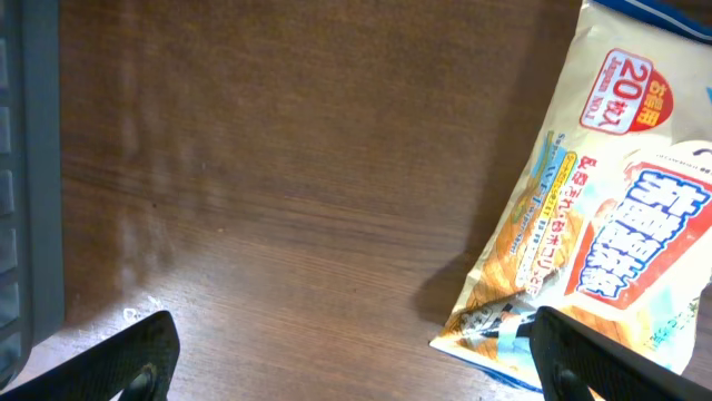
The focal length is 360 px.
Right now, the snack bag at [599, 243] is 6.4 in from the gripper tips.
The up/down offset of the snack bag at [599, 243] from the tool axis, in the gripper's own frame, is 1.3 in down.
